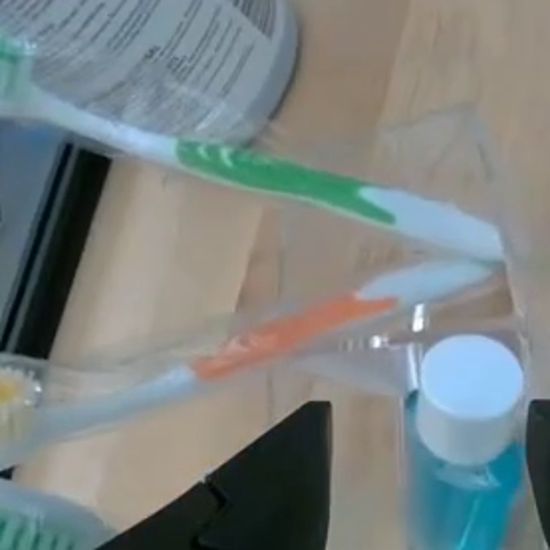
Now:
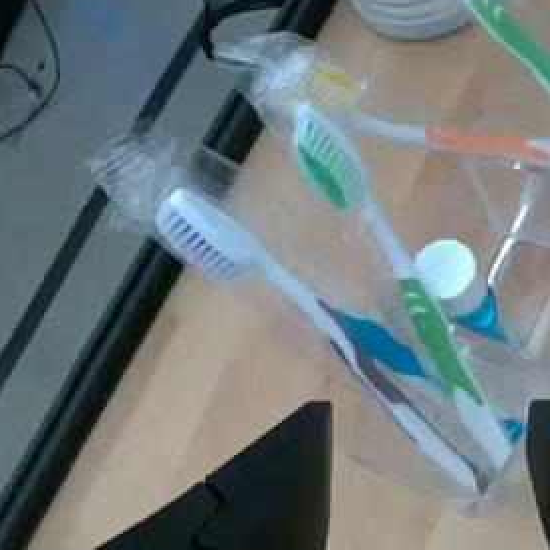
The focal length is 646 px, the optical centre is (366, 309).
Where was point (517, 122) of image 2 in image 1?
[323, 251]
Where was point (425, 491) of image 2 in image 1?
out of view
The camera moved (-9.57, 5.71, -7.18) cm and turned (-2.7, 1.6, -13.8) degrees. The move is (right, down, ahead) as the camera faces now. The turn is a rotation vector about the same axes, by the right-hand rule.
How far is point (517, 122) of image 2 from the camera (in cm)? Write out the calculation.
Same point in image 1: (323, 251)
Lens distortion: small
Corrected for the turn = (323, 251) rotated by (2.7, -1.6, 13.8) degrees = (324, 209)
Disparity in x = 324 - 517 = -193 px
Pixels from centre = 324 - 366 = -42 px
Depth = (focal length * move right - pixels from centre * move ahead) / disparity = (646 * (-9.57) - (-42) * (-7.18)) / (-193) = (-6182.22 - 301.56) / (-193) = -6483.78 / (-193) = 33.6 cm
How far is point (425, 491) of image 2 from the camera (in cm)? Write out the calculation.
Same point in image 1: out of view, so can't triangulate
Depth by eye ≈ 29.7 cm
